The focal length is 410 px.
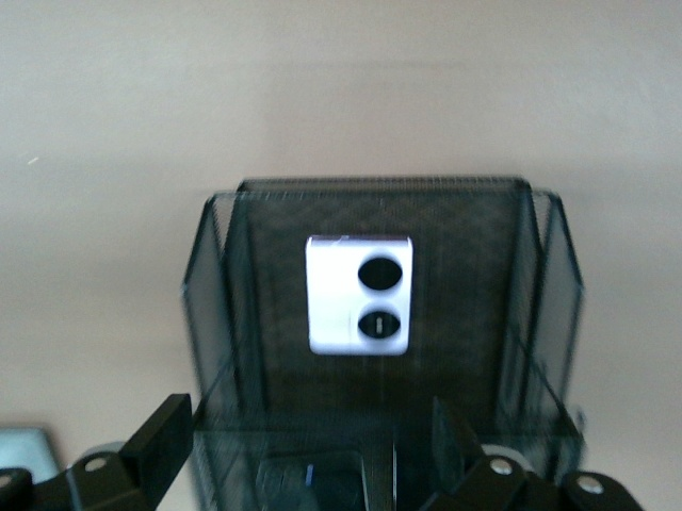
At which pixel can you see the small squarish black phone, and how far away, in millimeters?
(310, 480), 281 millimeters

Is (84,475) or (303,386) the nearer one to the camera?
(84,475)

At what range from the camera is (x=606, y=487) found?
0.095m

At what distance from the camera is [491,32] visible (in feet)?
1.020

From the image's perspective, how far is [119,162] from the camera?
14.18 inches

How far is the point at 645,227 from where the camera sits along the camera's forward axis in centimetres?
35.0

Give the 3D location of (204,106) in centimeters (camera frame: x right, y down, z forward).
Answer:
(-11.6, -12.5, 34.1)

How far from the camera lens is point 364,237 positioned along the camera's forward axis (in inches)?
14.38

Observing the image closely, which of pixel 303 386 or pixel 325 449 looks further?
pixel 303 386

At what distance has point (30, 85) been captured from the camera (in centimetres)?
34.3

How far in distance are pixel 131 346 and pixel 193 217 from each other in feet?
0.522

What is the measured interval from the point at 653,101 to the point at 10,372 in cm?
66.1

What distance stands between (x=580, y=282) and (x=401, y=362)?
7.94 inches

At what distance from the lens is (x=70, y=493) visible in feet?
0.317

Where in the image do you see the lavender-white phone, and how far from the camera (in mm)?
[359, 295], 379 mm

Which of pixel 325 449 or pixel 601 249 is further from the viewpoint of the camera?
pixel 601 249

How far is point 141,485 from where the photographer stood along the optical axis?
11.2 cm

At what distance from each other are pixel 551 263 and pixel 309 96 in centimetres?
22.3

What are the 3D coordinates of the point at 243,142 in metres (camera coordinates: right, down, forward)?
(-0.085, -0.098, 0.348)
